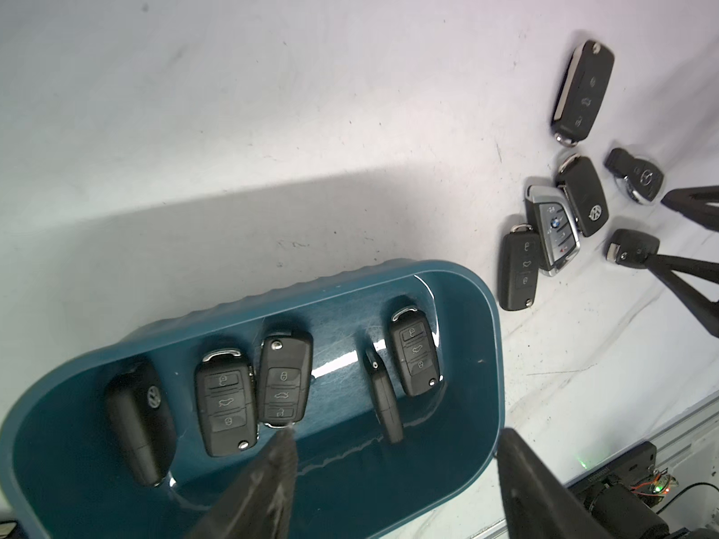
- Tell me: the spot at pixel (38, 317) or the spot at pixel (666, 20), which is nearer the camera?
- the spot at pixel (38, 317)
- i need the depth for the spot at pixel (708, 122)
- Close to 27.1 cm.
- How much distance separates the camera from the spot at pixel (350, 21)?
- It's about 18.0 cm away.
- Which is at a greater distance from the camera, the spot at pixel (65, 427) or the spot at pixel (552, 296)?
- I'd go with the spot at pixel (552, 296).
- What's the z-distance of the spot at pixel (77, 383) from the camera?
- Close to 15.8 cm.
